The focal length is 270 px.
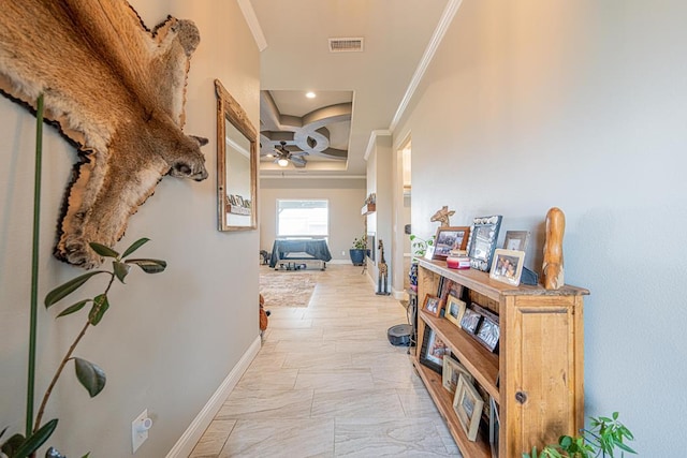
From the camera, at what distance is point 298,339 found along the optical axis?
2.63 m

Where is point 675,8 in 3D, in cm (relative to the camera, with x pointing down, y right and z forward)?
(-59, 89, 72)

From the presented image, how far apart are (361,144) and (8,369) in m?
5.27

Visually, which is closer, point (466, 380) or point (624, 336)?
point (624, 336)

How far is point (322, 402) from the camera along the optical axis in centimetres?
170

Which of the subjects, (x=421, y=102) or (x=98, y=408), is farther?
(x=421, y=102)

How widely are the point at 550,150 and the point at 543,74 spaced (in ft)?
1.11

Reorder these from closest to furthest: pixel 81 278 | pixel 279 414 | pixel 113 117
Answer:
1. pixel 81 278
2. pixel 113 117
3. pixel 279 414

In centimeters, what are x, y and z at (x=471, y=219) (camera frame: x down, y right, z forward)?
(-6, 86, 178)

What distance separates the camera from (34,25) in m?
0.60

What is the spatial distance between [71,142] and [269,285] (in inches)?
180

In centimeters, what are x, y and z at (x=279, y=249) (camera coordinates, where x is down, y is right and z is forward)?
(53, -167, 699)

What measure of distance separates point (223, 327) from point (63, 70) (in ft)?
4.87

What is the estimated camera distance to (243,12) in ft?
6.65

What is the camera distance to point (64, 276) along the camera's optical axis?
743 mm

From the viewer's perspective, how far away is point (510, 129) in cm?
138

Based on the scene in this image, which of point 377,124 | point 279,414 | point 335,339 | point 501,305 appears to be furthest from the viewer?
point 377,124

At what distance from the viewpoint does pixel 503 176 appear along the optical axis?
144 cm

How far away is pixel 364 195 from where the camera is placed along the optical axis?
8.62 metres

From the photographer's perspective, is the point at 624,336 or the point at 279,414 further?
the point at 279,414

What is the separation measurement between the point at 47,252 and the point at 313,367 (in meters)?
1.84

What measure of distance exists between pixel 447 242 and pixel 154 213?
1620 mm

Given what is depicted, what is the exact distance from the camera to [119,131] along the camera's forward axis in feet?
2.67
